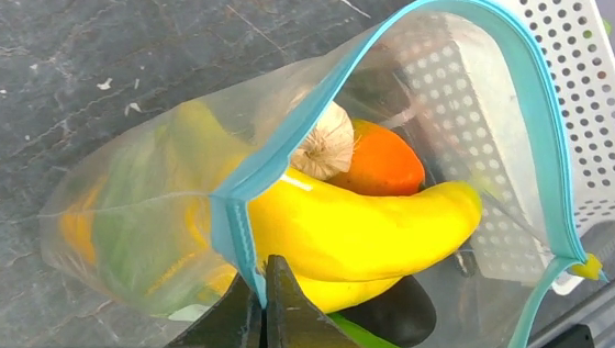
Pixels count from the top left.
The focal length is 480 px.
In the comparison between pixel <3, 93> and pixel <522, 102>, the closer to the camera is pixel <522, 102>.
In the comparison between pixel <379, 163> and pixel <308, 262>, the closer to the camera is pixel <308, 262>.
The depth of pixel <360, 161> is twenty-one centimetres.
